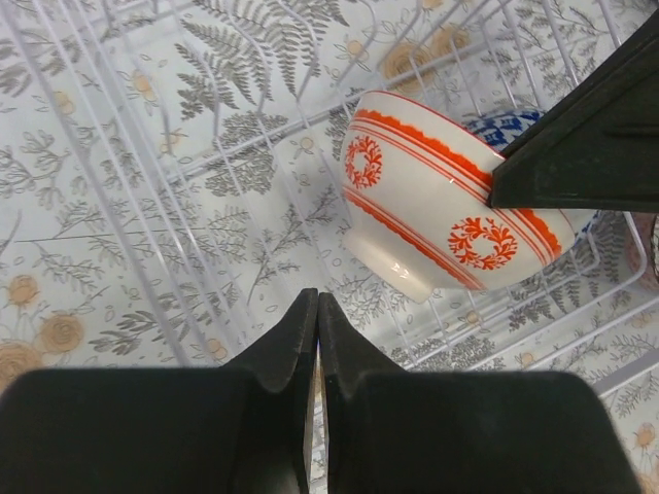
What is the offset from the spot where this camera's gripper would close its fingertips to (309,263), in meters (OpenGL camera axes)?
(-0.008, 0.008, -0.153)

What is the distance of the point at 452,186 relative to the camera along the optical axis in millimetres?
138

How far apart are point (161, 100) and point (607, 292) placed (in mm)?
383

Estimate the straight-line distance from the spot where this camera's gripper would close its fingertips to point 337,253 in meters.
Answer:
0.157

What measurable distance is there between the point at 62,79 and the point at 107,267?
133 millimetres

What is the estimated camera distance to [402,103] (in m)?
0.148

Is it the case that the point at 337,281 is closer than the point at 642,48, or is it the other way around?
the point at 642,48

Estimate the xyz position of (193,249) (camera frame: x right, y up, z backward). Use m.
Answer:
(-0.093, 0.001, -0.291)

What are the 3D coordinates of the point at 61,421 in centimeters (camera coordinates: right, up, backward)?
(-2.0, -1.3, -3.1)

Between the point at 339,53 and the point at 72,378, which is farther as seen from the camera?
the point at 339,53

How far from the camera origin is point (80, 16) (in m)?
0.276

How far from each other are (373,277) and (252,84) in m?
0.168

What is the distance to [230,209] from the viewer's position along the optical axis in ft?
0.962

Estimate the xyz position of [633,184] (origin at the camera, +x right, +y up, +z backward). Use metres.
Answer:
(0.097, 0.020, -0.124)

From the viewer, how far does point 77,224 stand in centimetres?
28.0

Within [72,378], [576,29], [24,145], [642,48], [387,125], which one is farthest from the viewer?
[576,29]

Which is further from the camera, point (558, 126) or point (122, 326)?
point (122, 326)

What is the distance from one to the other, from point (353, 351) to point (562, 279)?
30.9 cm

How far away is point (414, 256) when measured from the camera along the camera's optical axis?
0.523 feet

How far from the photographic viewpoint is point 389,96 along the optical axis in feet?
0.500

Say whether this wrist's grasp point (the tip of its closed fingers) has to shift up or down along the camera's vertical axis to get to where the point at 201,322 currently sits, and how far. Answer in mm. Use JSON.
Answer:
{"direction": "down", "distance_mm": 34}

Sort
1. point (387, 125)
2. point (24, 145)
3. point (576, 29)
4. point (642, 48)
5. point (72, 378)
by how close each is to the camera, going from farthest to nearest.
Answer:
point (576, 29)
point (24, 145)
point (387, 125)
point (642, 48)
point (72, 378)

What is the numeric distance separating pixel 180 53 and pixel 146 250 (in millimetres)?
143

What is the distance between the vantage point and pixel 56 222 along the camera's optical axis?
0.912ft

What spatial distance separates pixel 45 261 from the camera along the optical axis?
0.278m

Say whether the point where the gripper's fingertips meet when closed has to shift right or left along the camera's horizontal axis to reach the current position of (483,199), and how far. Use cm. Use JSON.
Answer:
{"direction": "right", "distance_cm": 5.7}

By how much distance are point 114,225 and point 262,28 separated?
177 millimetres
